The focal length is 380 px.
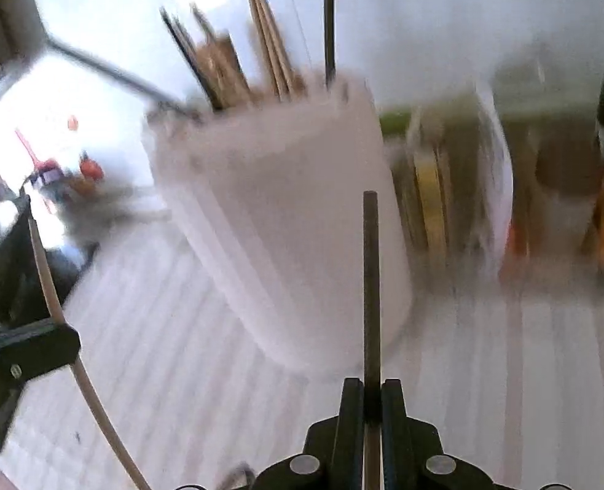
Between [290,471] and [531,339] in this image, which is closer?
[290,471]

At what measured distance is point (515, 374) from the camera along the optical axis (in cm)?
25.2

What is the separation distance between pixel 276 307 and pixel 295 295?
0.020 meters

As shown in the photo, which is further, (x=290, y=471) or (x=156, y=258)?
(x=156, y=258)

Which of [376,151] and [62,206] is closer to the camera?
[376,151]

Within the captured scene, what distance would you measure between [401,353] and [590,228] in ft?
0.778

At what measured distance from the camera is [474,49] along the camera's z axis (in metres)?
0.324

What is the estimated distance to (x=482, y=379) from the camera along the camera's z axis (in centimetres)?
26.0

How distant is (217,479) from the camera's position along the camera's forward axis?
0.269 metres

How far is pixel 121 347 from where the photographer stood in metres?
0.395

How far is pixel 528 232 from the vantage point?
1.013ft

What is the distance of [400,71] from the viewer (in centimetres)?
37.1

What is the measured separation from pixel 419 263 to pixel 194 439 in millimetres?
277

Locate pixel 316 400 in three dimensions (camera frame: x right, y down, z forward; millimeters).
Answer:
(10, 129, 295)

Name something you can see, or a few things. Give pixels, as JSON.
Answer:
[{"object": "dark chopstick", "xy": [371, 275]}]

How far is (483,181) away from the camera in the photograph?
303mm

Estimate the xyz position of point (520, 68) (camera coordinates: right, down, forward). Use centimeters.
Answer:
(21.2, -19.5, 31.1)

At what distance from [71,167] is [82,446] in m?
0.509
